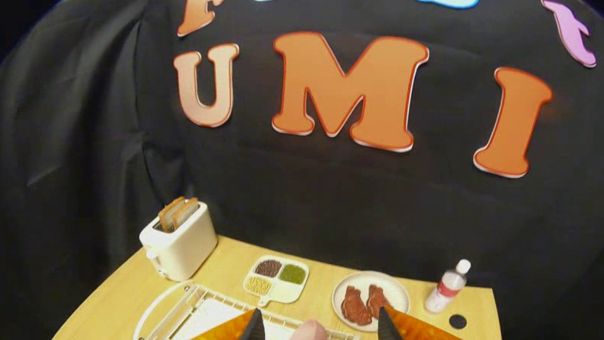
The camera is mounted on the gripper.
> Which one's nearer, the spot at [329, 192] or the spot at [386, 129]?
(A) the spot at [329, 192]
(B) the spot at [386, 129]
(B)
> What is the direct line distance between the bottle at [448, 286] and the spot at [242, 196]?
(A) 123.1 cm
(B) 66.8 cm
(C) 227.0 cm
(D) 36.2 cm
(B)
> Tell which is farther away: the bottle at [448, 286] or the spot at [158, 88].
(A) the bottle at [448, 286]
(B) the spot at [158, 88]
(B)
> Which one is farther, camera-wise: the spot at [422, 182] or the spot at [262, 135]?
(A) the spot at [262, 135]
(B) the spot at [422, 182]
(A)
